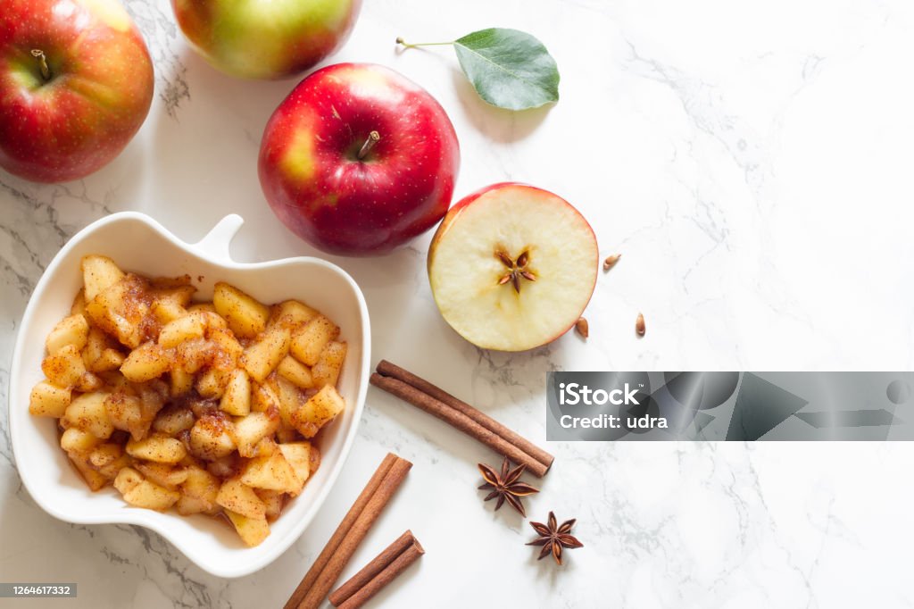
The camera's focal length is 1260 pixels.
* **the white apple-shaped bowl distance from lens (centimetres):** 48.9
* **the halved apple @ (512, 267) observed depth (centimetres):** 49.8
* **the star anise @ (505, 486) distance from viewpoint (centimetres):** 51.3
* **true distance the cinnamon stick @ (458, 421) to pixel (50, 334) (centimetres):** 16.2
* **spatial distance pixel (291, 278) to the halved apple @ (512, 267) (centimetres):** 8.7
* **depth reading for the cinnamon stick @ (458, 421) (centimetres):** 51.3
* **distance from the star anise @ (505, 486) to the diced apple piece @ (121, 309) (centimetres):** 16.7
